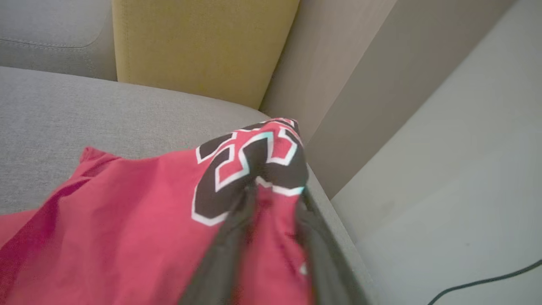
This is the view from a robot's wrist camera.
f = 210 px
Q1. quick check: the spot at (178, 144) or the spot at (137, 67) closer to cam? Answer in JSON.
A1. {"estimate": "spot at (178, 144)"}

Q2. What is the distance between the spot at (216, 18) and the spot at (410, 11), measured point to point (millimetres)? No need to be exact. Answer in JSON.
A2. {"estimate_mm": 291}

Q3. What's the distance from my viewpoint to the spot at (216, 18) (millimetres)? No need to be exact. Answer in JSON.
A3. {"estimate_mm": 343}

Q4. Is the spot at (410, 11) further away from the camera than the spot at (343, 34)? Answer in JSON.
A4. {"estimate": false}

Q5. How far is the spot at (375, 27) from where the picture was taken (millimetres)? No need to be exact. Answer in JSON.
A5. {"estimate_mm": 275}

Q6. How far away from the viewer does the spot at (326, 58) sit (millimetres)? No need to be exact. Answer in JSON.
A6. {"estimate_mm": 349}

